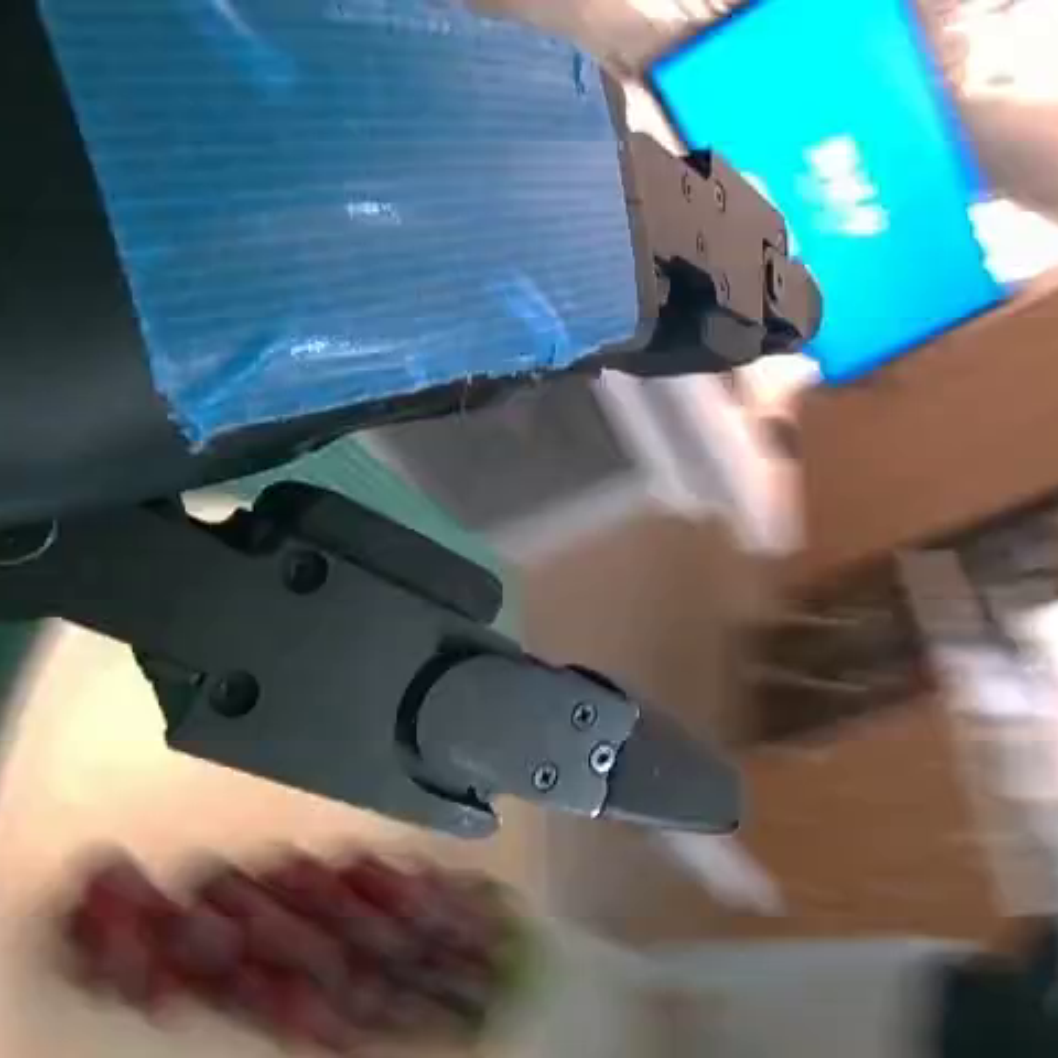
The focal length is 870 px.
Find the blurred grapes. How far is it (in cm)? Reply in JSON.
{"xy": [289, 951], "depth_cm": 28.7}
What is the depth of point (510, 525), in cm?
174.3
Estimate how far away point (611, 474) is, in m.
1.67
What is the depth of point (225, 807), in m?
0.33
